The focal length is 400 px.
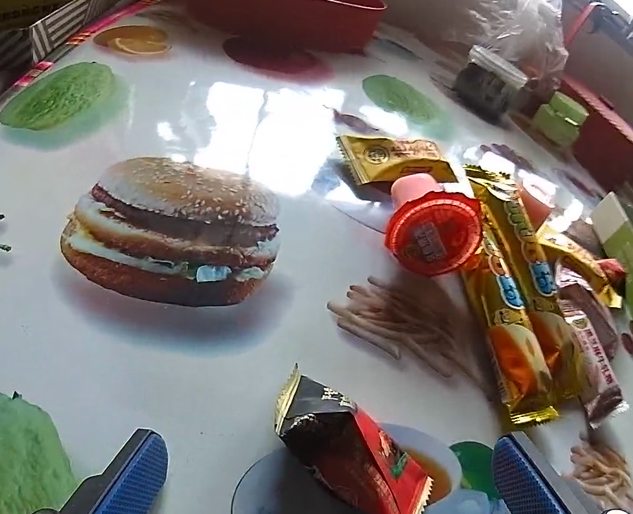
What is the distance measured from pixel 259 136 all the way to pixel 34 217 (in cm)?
13.1

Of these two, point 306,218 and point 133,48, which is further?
point 133,48

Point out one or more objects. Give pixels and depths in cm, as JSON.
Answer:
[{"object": "glossy food-print tablecloth", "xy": [213, 100], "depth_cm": 23.9}, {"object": "red jelly cup", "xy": [432, 237], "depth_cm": 17.5}, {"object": "glossy fruit-printed tablecloth", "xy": [4, 341], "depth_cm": 10.8}]

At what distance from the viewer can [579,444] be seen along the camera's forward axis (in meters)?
0.155

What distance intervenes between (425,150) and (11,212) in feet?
0.742

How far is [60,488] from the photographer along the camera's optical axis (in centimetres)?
8.6

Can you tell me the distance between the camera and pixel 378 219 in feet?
0.680

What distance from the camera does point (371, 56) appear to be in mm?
392

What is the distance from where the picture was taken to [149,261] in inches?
5.90

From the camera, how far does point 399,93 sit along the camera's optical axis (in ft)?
1.108

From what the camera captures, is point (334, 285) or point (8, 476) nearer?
point (8, 476)

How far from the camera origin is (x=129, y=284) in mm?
141

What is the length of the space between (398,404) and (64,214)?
0.531ft

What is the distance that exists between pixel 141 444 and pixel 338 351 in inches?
3.24

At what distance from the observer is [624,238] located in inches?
10.63

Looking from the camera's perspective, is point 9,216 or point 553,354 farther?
point 553,354

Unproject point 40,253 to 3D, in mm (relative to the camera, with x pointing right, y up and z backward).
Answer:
(-111, 6, -135)

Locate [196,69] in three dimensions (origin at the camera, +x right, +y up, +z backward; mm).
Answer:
(-87, 141, -263)
